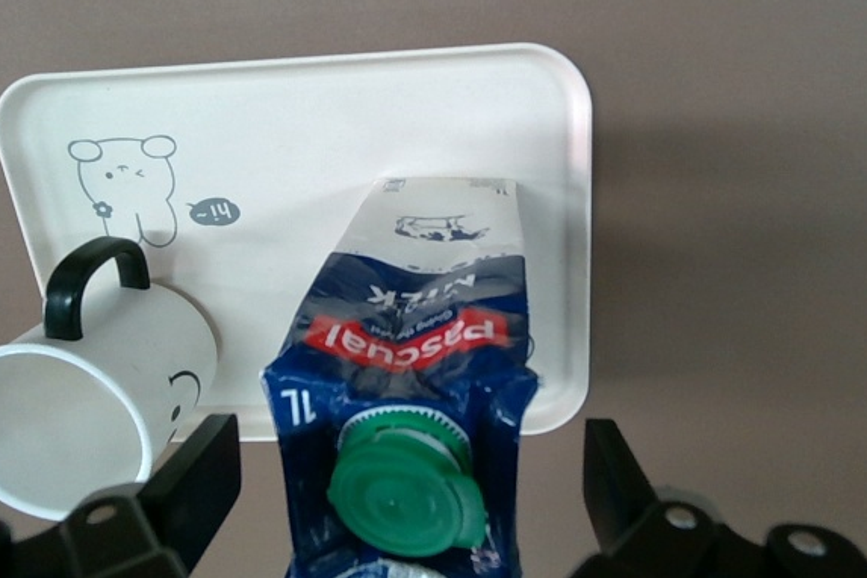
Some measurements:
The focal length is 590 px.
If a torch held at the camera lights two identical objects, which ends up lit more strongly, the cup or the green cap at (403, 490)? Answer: The green cap
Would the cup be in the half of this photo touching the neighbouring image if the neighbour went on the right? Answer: No
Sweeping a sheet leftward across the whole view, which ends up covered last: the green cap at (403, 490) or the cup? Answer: The cup
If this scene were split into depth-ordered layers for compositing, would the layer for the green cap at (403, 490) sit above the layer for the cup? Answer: Yes
